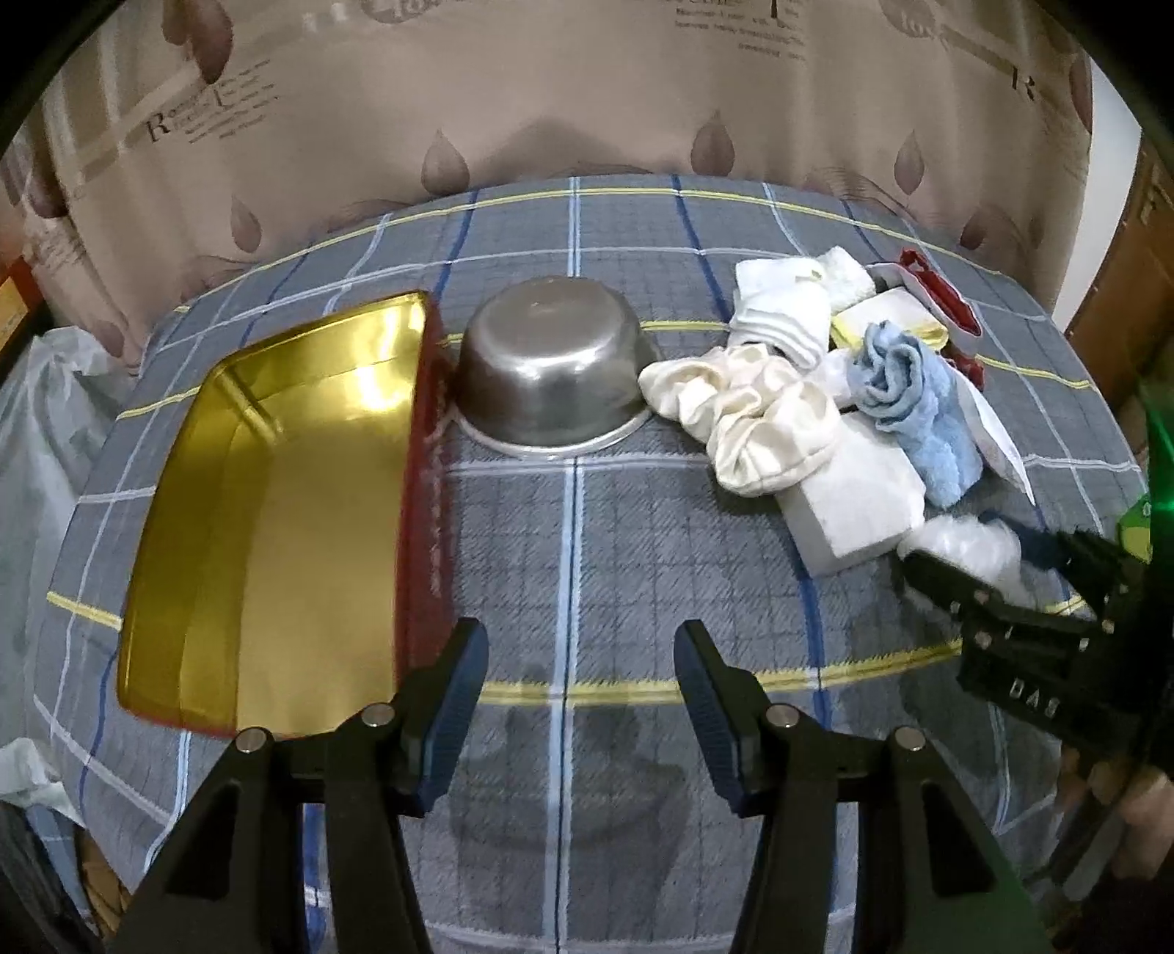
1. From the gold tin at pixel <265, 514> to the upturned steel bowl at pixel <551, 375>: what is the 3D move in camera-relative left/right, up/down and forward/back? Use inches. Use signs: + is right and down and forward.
[+6.7, -2.6, -0.4]
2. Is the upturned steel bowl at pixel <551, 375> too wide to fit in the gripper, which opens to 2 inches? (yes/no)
yes
